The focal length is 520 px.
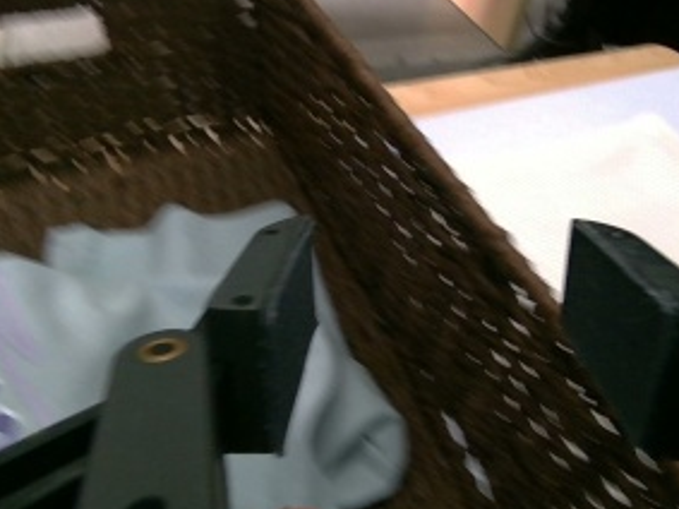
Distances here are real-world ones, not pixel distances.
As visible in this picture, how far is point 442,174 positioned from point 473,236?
0.081 feet

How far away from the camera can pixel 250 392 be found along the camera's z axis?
0.253 feet

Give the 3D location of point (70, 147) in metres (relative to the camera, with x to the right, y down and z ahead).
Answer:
(-0.160, -0.064, 0.327)

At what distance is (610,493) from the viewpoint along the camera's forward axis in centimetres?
14.4

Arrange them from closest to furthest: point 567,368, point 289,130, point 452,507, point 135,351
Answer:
point 135,351, point 567,368, point 452,507, point 289,130

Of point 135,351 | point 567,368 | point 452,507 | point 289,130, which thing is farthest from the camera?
point 289,130

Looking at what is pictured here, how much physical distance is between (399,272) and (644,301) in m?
0.163

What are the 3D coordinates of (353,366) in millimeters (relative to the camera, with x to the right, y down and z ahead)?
(7, 49, 229)

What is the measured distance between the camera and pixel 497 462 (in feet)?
0.656

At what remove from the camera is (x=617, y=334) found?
8.2 cm

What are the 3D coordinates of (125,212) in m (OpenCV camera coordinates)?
(-0.122, -0.024, 0.314)

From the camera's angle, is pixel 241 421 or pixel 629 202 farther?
pixel 629 202

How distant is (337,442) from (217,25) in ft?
0.795

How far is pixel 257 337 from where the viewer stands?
0.245 ft

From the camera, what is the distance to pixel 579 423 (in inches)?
5.83

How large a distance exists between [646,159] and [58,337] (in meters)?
0.400

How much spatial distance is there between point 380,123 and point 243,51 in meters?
0.158

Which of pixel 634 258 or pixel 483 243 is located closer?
pixel 634 258

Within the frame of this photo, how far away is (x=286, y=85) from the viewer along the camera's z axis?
30.3 centimetres

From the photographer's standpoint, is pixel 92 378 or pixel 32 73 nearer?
pixel 92 378

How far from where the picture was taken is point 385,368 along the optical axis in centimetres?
25.8

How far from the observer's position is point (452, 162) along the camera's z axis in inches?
14.50

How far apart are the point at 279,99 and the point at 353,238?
108mm
